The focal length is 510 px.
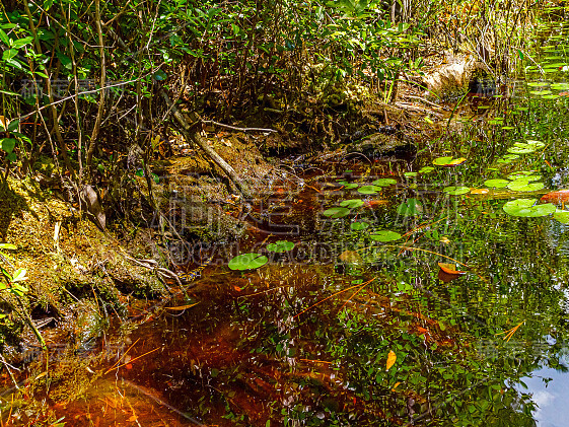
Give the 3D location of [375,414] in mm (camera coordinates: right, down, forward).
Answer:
(269, 590, 1485)

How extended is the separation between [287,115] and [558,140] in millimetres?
1931

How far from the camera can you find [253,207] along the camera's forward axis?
306 centimetres

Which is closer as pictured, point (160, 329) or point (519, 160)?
point (160, 329)

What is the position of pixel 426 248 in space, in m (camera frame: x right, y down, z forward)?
(0.67, 0.17, 2.40)

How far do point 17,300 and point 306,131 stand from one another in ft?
8.00

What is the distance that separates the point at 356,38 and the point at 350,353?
7.00ft

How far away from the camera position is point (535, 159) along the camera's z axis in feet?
10.7

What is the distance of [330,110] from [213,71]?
93 cm

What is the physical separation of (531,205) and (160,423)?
2.10 m

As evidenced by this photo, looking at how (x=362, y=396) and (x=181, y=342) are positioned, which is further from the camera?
(x=181, y=342)

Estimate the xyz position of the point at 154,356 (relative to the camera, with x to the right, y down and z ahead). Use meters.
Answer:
(-0.46, 0.51, 1.82)

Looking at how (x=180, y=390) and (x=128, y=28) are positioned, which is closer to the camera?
(x=180, y=390)

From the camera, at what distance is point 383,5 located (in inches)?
191

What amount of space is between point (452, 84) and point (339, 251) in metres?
3.19

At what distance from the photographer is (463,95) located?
15.3 feet

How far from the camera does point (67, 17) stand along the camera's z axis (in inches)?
73.9

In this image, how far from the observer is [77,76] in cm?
207

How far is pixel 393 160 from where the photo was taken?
366 centimetres

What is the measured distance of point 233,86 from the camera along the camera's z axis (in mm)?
3556

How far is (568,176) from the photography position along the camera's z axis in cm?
295

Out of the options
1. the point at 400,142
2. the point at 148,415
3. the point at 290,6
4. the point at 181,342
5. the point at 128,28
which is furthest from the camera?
the point at 400,142

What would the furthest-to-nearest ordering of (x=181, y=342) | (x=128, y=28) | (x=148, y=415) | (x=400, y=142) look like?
(x=400, y=142)
(x=128, y=28)
(x=181, y=342)
(x=148, y=415)
